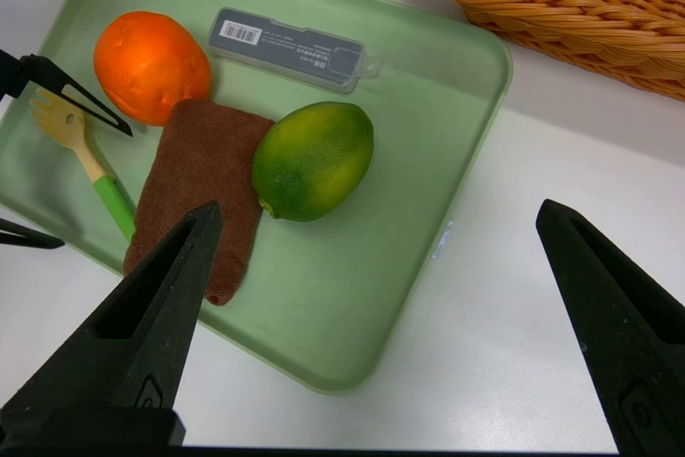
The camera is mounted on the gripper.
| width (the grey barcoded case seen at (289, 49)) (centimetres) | 4 |
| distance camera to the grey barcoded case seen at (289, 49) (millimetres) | 306 |
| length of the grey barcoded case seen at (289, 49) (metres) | 0.14 |
